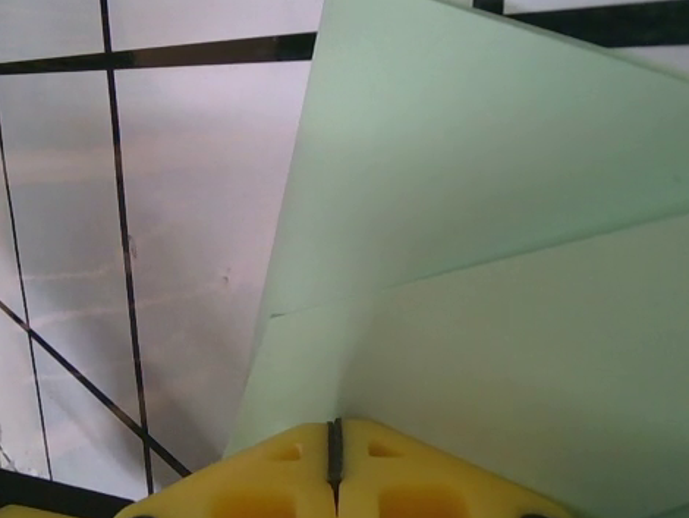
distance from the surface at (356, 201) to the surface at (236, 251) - 3.4 cm
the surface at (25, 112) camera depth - 18.0 cm
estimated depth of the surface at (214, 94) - 10.4 cm
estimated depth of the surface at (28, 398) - 25.0 cm
